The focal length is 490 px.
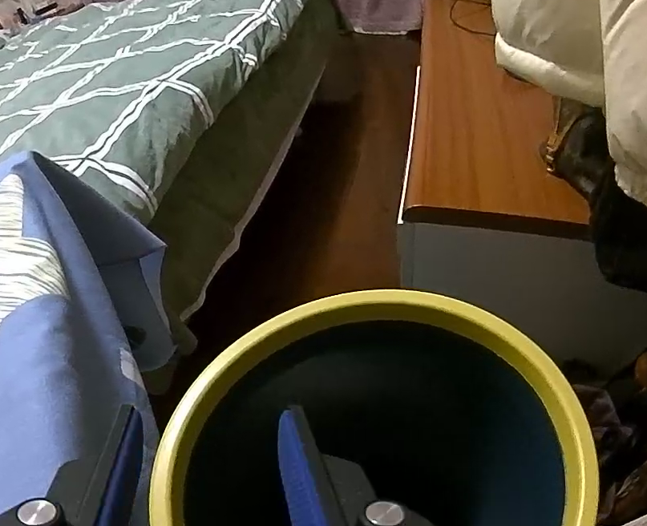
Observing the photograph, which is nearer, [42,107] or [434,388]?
[434,388]

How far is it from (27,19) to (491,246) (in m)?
3.397

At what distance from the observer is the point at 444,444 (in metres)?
0.343

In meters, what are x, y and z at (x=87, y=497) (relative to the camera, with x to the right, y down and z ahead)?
(-0.044, 0.046, 0.080)

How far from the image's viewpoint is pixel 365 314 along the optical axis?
312mm

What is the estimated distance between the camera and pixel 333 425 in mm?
342

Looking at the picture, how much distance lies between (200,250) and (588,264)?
0.735 metres

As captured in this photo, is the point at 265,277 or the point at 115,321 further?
the point at 265,277

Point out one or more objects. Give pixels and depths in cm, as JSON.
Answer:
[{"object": "yellow-rimmed bin", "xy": [374, 312], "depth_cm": 31.1}]

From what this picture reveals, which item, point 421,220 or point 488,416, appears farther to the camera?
point 421,220

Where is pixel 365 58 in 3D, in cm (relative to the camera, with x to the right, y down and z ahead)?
(27.0, -108.9, 250.0)

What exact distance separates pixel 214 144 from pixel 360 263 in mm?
569

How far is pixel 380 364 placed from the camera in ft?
1.073

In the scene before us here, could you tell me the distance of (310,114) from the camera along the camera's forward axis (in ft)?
6.941

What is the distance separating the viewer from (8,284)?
0.287 m

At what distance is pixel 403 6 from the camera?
99.44 inches

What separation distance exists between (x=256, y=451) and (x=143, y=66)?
1.061m

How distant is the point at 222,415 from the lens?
0.924ft
